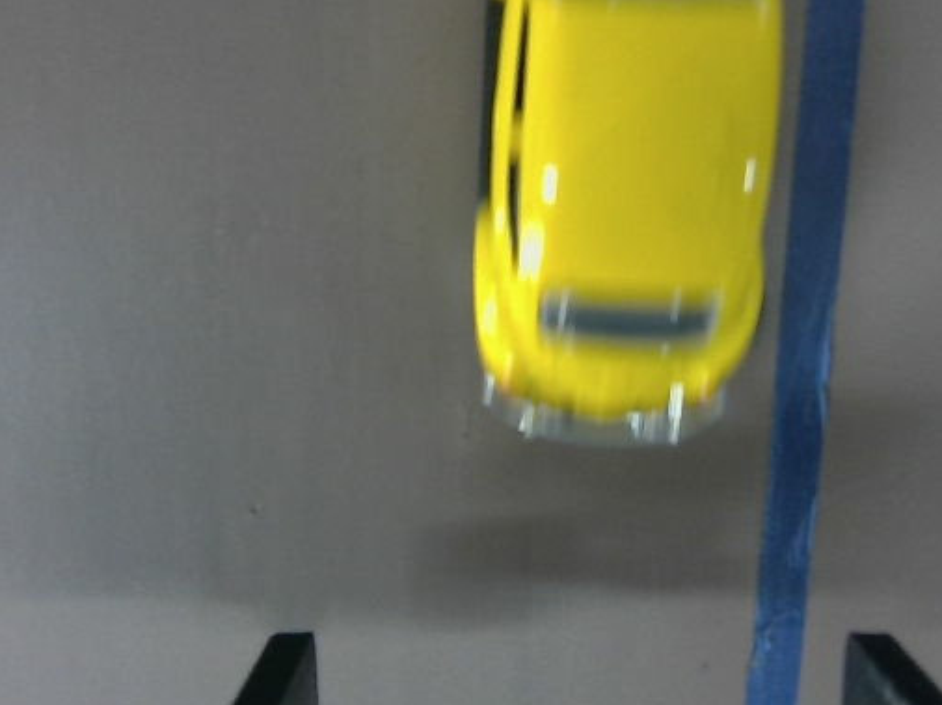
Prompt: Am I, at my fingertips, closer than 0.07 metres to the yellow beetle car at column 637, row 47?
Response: nope

